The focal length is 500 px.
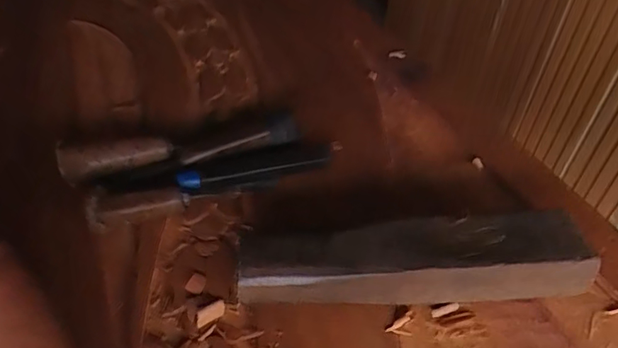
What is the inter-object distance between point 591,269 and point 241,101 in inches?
15.32

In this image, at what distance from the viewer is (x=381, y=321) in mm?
375

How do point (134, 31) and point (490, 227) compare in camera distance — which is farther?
point (134, 31)

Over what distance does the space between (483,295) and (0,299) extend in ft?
1.094

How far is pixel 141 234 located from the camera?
45.4 centimetres

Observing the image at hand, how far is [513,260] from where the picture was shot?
1.155 ft

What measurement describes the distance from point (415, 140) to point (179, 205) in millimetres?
243

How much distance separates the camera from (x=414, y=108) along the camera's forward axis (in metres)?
0.553

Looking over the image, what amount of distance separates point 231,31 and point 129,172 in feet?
0.901

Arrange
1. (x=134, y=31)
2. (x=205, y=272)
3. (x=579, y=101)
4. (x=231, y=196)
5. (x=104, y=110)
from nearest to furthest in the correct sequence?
(x=205, y=272) → (x=231, y=196) → (x=104, y=110) → (x=134, y=31) → (x=579, y=101)

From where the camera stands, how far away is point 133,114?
1.897ft

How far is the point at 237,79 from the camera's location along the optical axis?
1.994ft

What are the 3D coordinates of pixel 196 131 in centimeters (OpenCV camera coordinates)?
(-12.2, -4.6, 53.4)

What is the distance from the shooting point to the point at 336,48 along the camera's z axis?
0.682 metres

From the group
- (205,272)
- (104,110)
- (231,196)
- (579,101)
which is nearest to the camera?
(205,272)

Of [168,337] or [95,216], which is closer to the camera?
[168,337]

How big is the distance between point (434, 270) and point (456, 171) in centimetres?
15.9

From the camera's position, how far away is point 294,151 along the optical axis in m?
0.492

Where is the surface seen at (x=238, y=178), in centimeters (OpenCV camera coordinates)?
(-6.8, 0.5, 48.0)

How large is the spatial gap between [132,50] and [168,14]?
0.087 metres

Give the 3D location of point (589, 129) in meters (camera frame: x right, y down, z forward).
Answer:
(0.637, -0.101, 1.125)

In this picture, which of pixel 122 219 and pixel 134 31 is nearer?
pixel 122 219

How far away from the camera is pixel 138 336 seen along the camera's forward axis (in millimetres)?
390
